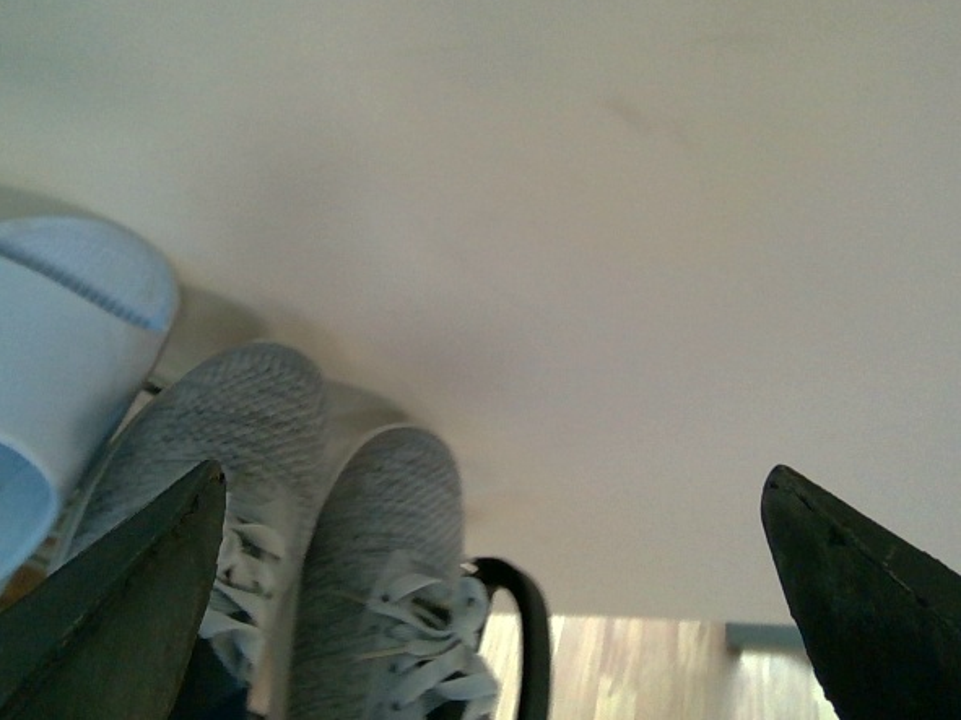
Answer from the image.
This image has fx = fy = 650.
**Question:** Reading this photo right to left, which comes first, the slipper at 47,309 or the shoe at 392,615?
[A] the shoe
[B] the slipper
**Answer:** [A]

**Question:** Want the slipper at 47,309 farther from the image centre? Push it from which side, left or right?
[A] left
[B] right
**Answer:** [B]

